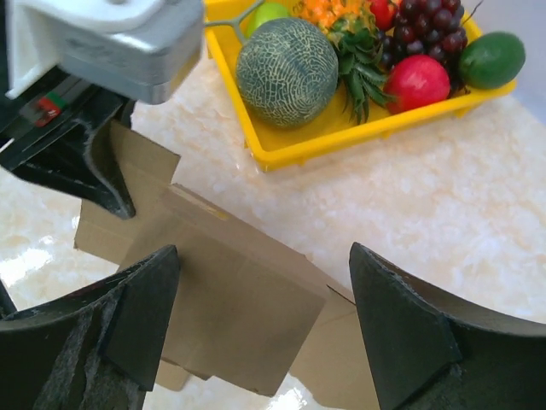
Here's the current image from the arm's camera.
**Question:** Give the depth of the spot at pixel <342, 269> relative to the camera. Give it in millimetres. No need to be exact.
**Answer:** Approximately 391mm

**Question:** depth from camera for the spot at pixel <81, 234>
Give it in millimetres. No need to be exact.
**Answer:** Approximately 283mm

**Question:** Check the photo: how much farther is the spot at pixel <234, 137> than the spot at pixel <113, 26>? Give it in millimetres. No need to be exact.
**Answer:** Approximately 334mm

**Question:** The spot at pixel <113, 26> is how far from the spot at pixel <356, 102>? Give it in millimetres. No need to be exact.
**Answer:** Approximately 352mm

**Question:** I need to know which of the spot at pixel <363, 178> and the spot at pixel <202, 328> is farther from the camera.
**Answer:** The spot at pixel <363, 178>

